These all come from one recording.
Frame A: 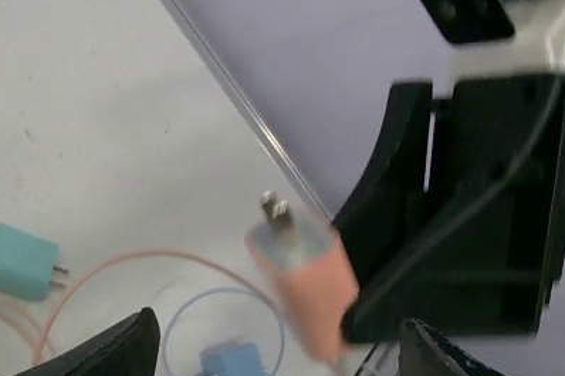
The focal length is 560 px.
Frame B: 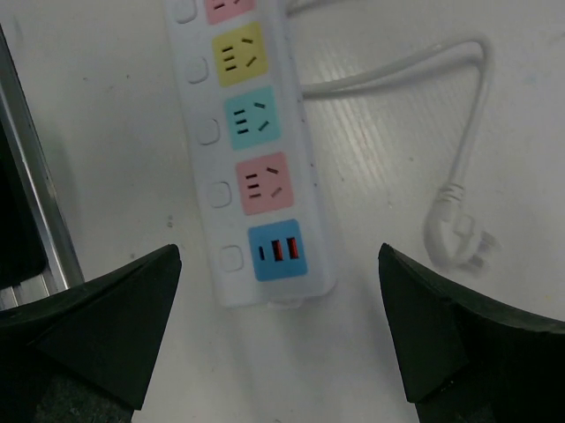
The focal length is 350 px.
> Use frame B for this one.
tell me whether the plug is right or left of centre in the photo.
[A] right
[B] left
A
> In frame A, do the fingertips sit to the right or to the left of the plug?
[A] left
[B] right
B
